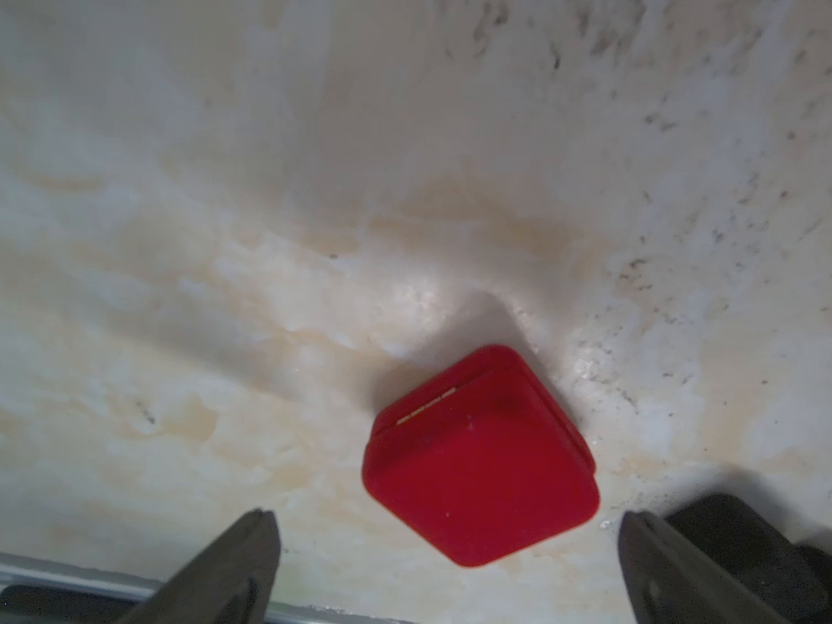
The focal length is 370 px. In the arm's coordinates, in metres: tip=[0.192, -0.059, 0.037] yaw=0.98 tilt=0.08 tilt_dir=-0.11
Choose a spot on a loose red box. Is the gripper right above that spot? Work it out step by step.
Loose red box: at (480, 459)
Where the gripper would land: (435, 485)
Offset right in the image ≈ 0.011 m
Offset up in the image ≈ 0.010 m
Image right, in the arm's axes = (cos(yaw), sin(yaw)) = (cos(0.98), sin(0.98)) = (0.557, 0.830)
Image up, in the arm's axes = (-sin(yaw), cos(yaw)) = (-0.830, 0.557)
Move = offset right × image right + offset up × image up = 0.011 × (0.557, 0.830) + 0.010 × (-0.830, 0.557) = (-0.002, 0.015) m
Goal = tip + move = (0.192, -0.059) + (-0.002, 0.015) = (0.190, -0.044) m
Distance to move = √((-0.002)² + 0.015²) = 0.015 m
Lined up (within 0.02 m)? 0.015 < 0.02, so yes
